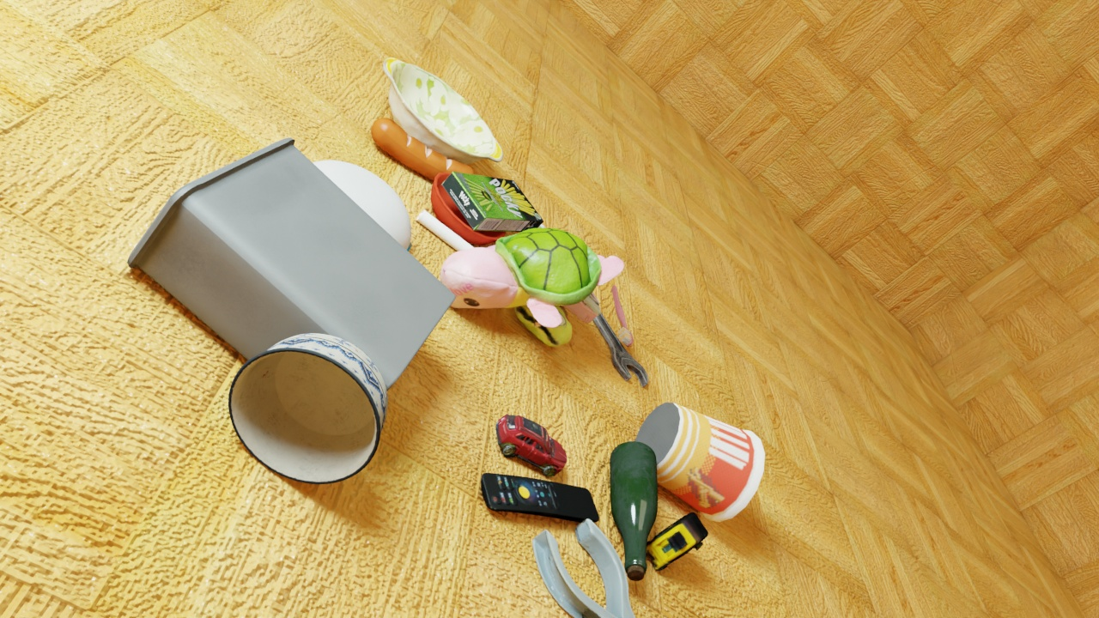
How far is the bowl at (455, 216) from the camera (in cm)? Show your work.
Opposite edges: (433, 180), (493, 243)
True size ≈ 11.9 cm
Size in pixels = √((493 - 433)² + (243 - 180)²) = 87 px
Focal length ≈ 790 px
Depth = focal length · true size / size in pixels = 790 · 11.9 / 87 = 108.1 cm
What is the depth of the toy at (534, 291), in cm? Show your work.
Opposite edges: (439, 278), (599, 314)
True size ≈ 20.2 cm
Size in pixels = √((599 - 439)² + (314 - 278)²) = 164 px
Depth = focal length · true size / size in pixels = 790 · 20.2 / 164 = 97.3 cm
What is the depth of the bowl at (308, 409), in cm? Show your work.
Opposite edges: (229, 406), (387, 406)
True size ≈ 12.1 cm
Size in pixels = 387 - 229 = 158 px
Depth = focal length · true size / size in pixels = 790 · 12.1 / 158 = 60.5 cm
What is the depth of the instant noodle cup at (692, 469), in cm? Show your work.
Opposite edges: (635, 439), (759, 483)
True size ≈ 16.6 cm
Size in pixels = √((759 - 635)² + (483 - 439)²) = 132 px
Depth = focal length · true size / size in pixels = 790 · 16.6 / 132 = 99.3 cm
